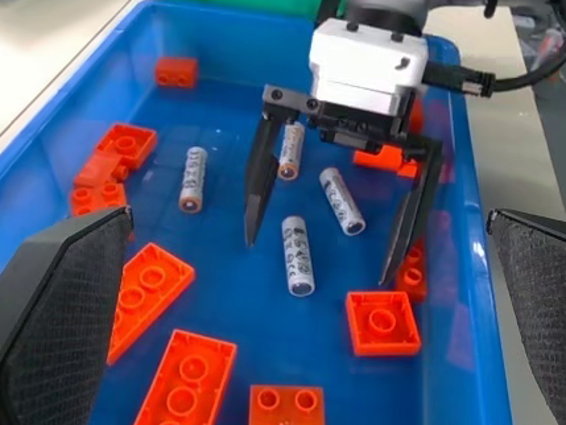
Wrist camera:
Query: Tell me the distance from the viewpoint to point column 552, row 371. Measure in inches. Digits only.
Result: 3.2
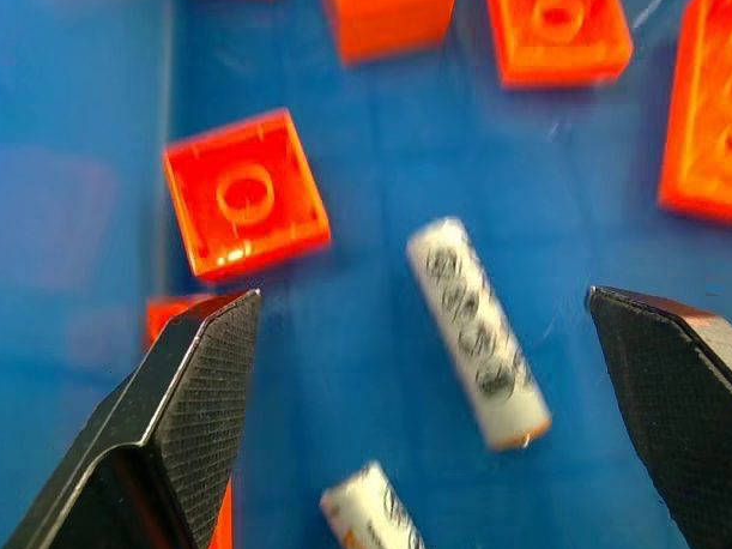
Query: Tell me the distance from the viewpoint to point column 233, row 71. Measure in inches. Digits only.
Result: 5.3
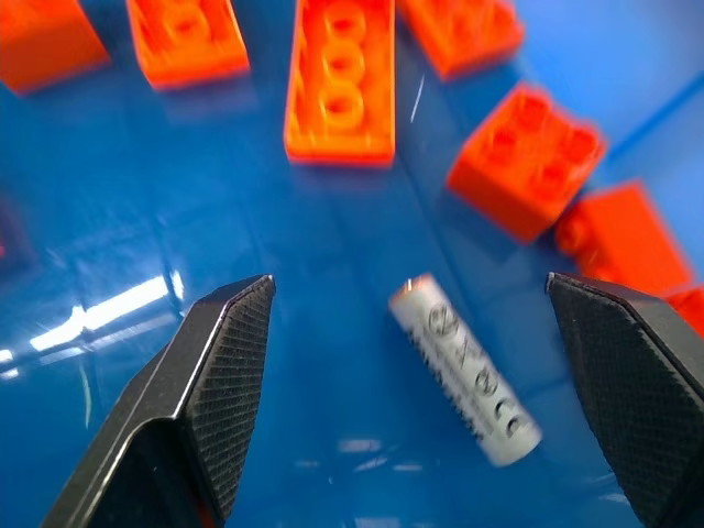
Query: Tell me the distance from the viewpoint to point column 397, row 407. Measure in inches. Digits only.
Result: 4.6
